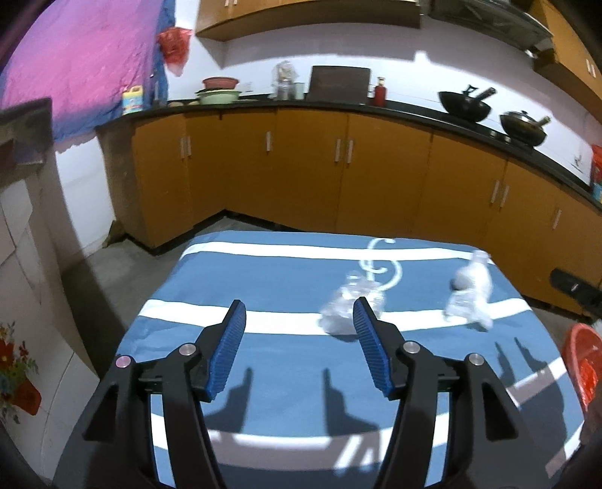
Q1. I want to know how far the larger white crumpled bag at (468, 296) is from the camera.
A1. about 232 millimetres

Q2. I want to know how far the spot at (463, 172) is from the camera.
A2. about 794 millimetres

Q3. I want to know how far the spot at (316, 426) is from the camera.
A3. about 138 millimetres

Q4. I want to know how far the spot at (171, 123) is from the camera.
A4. about 907 millimetres

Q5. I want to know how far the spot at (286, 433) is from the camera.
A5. about 131 millimetres

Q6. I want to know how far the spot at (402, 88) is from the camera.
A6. about 1146 millimetres

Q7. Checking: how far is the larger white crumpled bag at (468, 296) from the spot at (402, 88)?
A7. about 1478 millimetres

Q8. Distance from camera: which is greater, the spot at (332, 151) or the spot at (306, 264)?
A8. the spot at (332, 151)

